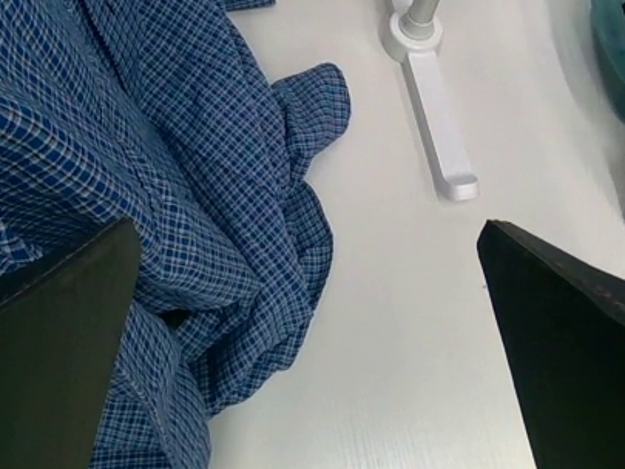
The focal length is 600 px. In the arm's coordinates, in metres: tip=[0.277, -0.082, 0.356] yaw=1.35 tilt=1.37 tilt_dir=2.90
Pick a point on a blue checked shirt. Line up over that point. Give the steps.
Blue checked shirt: at (81, 87)
Going straight down, the gripper lands at: (265, 407)
Gap right in the image ≈ -0.095 m
Gap up in the image ≈ 0.102 m
Image right, in the arm's axes = (cos(yaw), sin(yaw)) = (cos(1.35), sin(1.35)) = (0.219, 0.976)
Image up, in the arm's axes = (-sin(yaw), cos(yaw)) = (-0.976, 0.219)
Move = gap right × image right + gap up × image up = -0.095 × (0.219, 0.976) + 0.102 × (-0.976, 0.219) = (-0.120, -0.070) m
New position = tip + move = (0.277, -0.082) + (-0.120, -0.070) = (0.157, -0.152) m
Distance to move = √((-0.120)² + (-0.070)²) = 0.139 m
Already lined up (within 0.02 m)? 0.139 ≥ 0.02, so no
